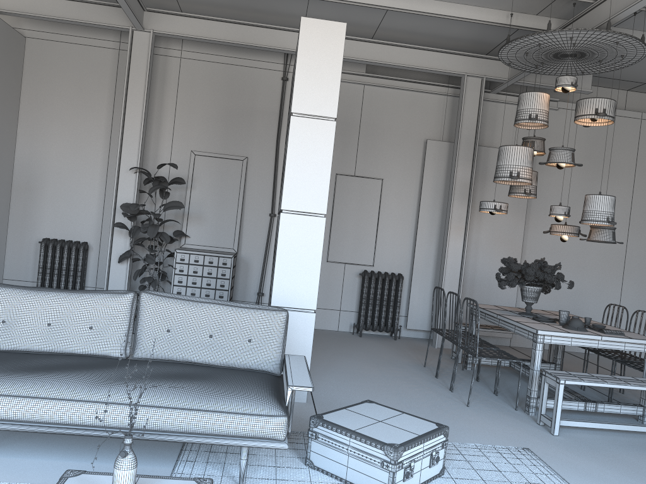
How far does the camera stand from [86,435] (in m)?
2.95

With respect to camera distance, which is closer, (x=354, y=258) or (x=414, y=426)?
(x=414, y=426)

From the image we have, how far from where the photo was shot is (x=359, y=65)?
27.5ft

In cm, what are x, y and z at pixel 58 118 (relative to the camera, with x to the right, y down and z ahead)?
(-378, -176, 799)

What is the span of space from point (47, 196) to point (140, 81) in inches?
86.5

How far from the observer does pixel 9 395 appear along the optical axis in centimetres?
294

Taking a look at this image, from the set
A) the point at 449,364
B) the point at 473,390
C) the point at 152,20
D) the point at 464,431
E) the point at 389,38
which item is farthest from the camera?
the point at 389,38

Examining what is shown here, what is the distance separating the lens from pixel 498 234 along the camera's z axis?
27.8ft

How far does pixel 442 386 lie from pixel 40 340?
3877 millimetres

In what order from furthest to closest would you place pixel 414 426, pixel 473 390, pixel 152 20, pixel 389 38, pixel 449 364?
1. pixel 389 38
2. pixel 152 20
3. pixel 449 364
4. pixel 473 390
5. pixel 414 426

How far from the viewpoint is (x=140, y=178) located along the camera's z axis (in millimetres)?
7578

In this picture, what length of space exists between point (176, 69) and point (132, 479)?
23.0 ft

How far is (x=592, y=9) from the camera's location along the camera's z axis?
5929mm

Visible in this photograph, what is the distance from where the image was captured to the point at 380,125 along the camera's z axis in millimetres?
8424

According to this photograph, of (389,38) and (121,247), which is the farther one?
(389,38)

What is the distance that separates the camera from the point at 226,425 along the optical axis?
9.92ft

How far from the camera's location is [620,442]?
4.62 metres

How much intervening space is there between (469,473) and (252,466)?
1415 mm

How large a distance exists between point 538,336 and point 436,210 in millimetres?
3538

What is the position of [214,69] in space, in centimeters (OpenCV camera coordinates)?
(-158, -252, 817)

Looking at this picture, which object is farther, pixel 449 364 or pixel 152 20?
pixel 152 20

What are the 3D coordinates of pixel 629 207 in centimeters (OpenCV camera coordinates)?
(484, -55, 883)

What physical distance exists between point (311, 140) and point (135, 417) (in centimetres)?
305
